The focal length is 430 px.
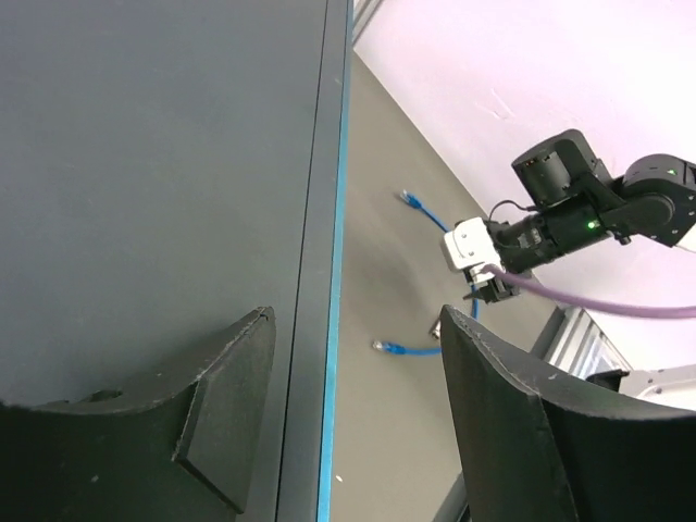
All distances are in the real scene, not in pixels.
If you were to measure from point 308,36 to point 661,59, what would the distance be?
0.61 metres

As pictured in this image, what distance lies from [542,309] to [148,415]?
32.83 inches

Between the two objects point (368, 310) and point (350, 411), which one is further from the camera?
point (368, 310)

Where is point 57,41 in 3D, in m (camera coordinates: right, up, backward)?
(-0.112, 0.083, -0.159)

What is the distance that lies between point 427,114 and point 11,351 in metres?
0.85

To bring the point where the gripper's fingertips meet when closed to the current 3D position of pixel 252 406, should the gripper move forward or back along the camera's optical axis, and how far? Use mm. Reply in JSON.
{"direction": "back", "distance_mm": 30}

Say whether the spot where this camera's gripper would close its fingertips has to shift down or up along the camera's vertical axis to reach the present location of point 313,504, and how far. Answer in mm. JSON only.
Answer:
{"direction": "down", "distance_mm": 65}

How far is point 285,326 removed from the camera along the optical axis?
16.7cm

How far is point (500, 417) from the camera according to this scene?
8.5cm

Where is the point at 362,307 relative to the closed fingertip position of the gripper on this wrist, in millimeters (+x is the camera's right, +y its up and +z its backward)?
(11, -42, -427)

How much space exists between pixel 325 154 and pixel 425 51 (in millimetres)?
711

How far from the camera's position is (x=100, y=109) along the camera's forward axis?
158 mm

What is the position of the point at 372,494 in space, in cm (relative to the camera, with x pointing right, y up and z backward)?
(2.1, -26.0, -47.1)

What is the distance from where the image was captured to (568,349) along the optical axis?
2.542 feet

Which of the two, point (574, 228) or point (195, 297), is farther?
point (574, 228)

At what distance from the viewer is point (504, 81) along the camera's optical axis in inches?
29.61

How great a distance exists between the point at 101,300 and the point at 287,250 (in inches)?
2.86

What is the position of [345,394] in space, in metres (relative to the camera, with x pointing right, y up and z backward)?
(-0.010, -0.158, -0.508)

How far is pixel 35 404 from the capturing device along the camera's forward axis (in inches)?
4.52

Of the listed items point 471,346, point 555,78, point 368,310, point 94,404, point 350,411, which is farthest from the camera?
point 555,78

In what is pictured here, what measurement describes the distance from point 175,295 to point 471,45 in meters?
0.78

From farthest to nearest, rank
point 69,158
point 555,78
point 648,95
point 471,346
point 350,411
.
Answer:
point 555,78 > point 648,95 > point 350,411 > point 69,158 > point 471,346

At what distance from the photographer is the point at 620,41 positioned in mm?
628

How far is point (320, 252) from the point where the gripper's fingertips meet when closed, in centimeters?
5.0

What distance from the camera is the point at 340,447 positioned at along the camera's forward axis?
0.48 meters

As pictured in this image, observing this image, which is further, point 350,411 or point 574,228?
point 350,411

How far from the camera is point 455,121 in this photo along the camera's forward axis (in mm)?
839
